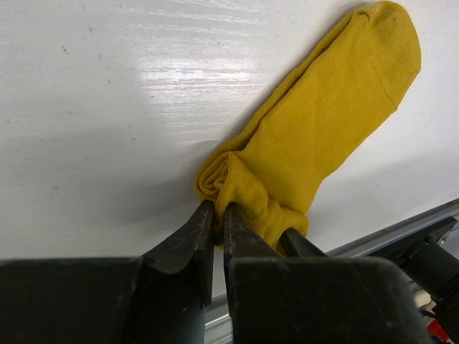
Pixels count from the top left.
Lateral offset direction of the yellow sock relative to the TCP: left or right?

right

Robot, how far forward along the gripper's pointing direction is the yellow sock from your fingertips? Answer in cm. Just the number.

5.5

